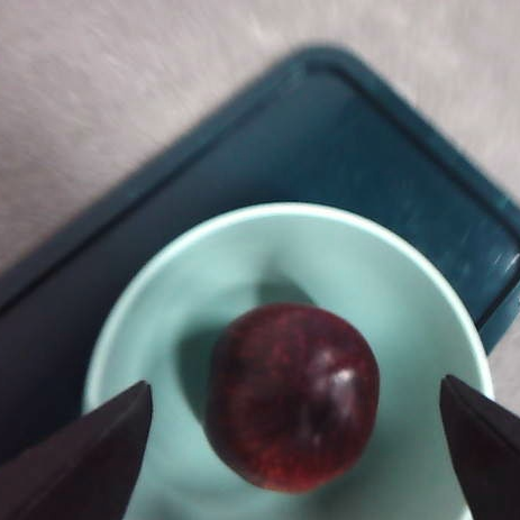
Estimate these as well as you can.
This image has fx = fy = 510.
How do I reposition the tool tip sideways and up or down so it's aimed at the plum located at (x=292, y=397), in centimetres? Digits only. Count right and down as positive.
[-0.3, 1.6]

The plum located at (x=292, y=397): still ahead of the fingertips after they advance 1 centimetre in the direction they face? (yes/no)
Yes.

